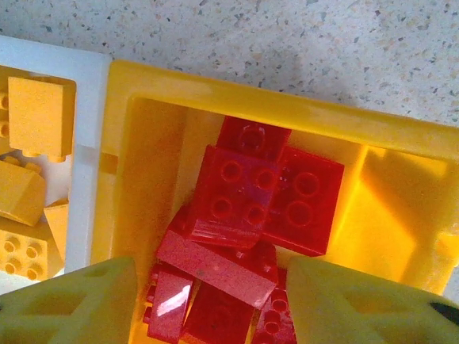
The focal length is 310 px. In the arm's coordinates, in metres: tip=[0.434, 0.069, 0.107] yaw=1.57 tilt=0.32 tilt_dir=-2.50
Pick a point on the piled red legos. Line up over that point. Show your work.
Piled red legos: at (258, 193)
Going straight down, the gripper lands at: (229, 216)
Gap right in the picture ≈ 0.012 m
Gap up in the picture ≈ 0.009 m
Picture right, in the arm's axes = (cos(yaw), sin(yaw)) = (cos(1.57), sin(1.57)) = (0.001, 1.000)
Picture up, in the arm's axes = (-sin(yaw), cos(yaw)) = (-1.000, 0.001)
Move = gap right · picture right + gap up · picture up = 0.012 · (0.001, 1.000) + 0.009 · (-1.000, 0.001) = (-0.009, 0.012) m
Goal = tip + move = (0.434, 0.069) + (-0.009, 0.012) = (0.425, 0.081) m
Distance to move = √((-0.009)² + 0.012²) = 0.015 m
Already lined up (within 0.02 m)? 0.015 < 0.02, so yes
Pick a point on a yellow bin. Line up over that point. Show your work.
Yellow bin: at (269, 106)
Going straight down, the gripper lands at: (229, 216)
Gap right in the picture ≈ 0.016 m
Gap up in the picture ≈ 0.048 m
Picture right, in the arm's axes = (cos(yaw), sin(yaw)) = (cos(1.57), sin(1.57)) = (0.001, 1.000)
Picture up, in the arm's axes = (-sin(yaw), cos(yaw)) = (-1.000, 0.001)
Move = gap right · picture right + gap up · picture up = 0.016 · (0.001, 1.000) + 0.048 · (-1.000, 0.001) = (-0.048, 0.016) m
Goal = tip + move = (0.434, 0.069) + (-0.048, 0.016) = (0.386, 0.085) m
Distance to move = √((-0.048)² + 0.016²) = 0.051 m
Already lined up (within 0.02 m)? 0.051 ≥ 0.02, so no
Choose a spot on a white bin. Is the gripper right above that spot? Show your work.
White bin: at (93, 66)
Going straight down, the gripper lands at: (229, 216)
Gap right in the picture ≈ -0.041 m
Gap up in the picture ≈ 0.062 m
Picture right, in the arm's axes = (cos(yaw), sin(yaw)) = (cos(1.57), sin(1.57)) = (0.001, 1.000)
Picture up, in the arm's axes = (-sin(yaw), cos(yaw)) = (-1.000, 0.001)
Move = gap right · picture right + gap up · picture up = -0.041 · (0.001, 1.000) + 0.062 · (-1.000, 0.001) = (-0.062, -0.041) m
Goal = tip + move = (0.434, 0.069) + (-0.062, -0.041) = (0.372, 0.028) m
Distance to move = √((-0.062)² + (-0.041)²) = 0.074 m
Lined up (within 0.02 m)? 0.074 ≥ 0.02, so no
